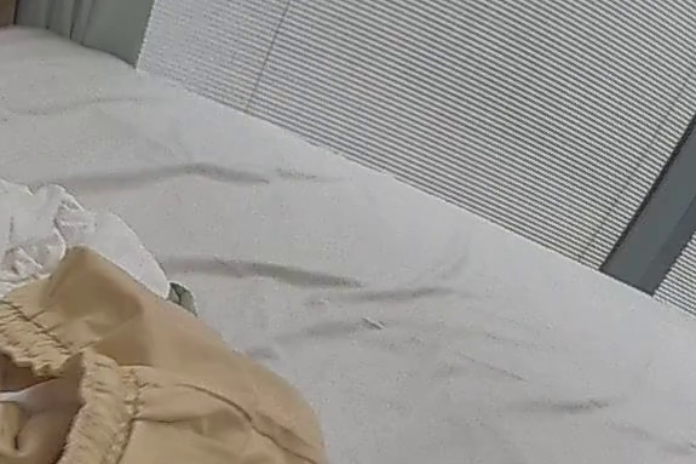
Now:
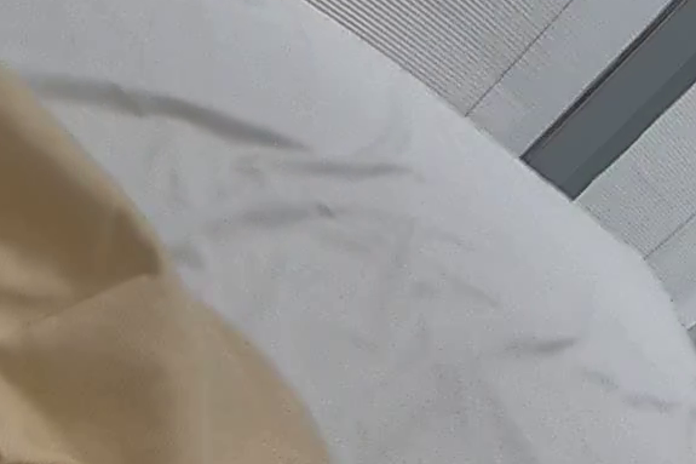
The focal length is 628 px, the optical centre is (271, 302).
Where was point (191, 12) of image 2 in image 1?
[276, 200]
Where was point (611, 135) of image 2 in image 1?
[673, 227]
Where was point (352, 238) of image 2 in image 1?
[391, 340]
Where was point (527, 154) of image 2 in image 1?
[605, 260]
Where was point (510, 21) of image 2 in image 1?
[560, 147]
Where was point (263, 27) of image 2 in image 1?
[335, 199]
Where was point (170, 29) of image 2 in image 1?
[259, 216]
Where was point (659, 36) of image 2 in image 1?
out of view
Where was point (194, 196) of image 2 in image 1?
[273, 322]
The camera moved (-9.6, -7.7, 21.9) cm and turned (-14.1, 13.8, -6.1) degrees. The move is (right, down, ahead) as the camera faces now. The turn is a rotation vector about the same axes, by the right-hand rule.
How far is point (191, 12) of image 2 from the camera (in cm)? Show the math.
Same point in image 1: (276, 200)
Lens distortion: too large to triangulate
Estimated depth ≈ 62.3 cm
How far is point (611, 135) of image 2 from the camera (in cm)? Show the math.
Same point in image 1: (673, 227)
Lens distortion: too large to triangulate
Estimated depth ≈ 130.3 cm
